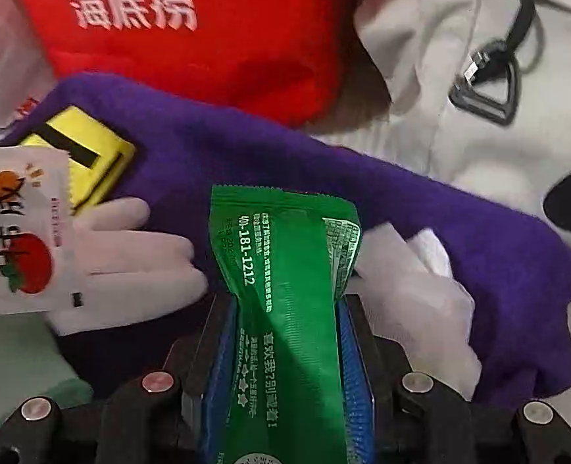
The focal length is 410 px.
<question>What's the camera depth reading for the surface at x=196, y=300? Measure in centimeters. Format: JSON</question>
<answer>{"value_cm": 18.4}</answer>
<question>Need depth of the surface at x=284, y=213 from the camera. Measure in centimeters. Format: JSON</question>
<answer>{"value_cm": 13.9}</answer>
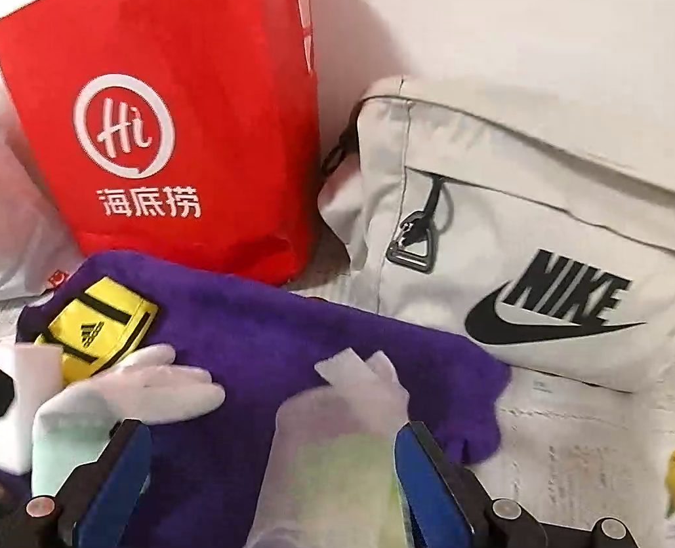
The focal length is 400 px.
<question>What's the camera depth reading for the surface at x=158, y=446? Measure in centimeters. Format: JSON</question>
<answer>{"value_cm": 22.6}</answer>
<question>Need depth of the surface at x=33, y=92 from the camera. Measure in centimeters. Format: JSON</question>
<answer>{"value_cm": 22.1}</answer>
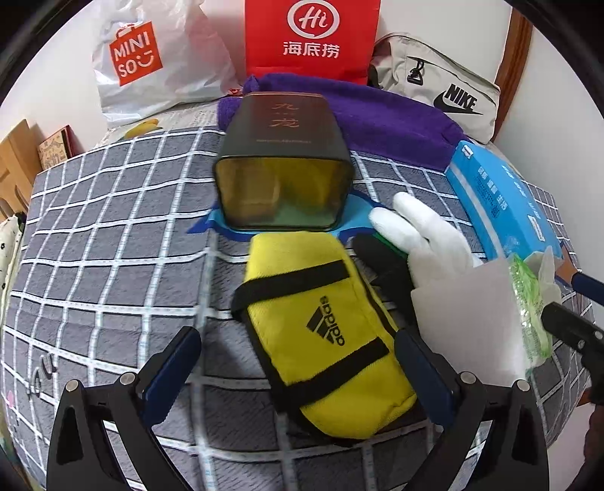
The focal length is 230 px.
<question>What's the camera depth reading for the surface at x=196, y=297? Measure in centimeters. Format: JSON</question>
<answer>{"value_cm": 12.2}</answer>
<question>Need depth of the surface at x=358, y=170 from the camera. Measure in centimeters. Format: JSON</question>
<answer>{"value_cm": 20.2}</answer>
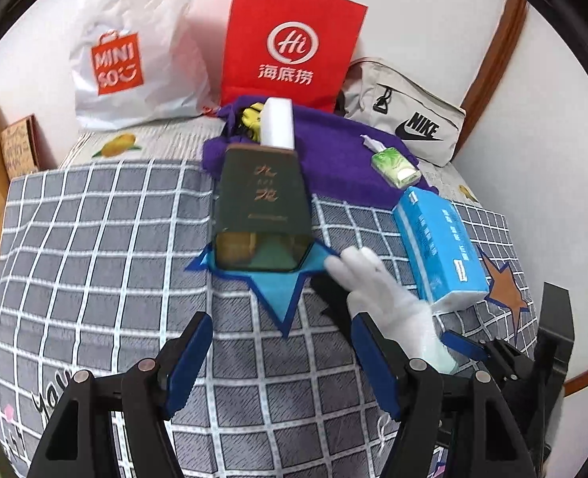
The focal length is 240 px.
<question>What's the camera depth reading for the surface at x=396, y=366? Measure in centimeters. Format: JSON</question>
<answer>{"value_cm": 7.1}</answer>
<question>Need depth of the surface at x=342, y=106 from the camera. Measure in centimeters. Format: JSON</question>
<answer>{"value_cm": 47.6}</answer>
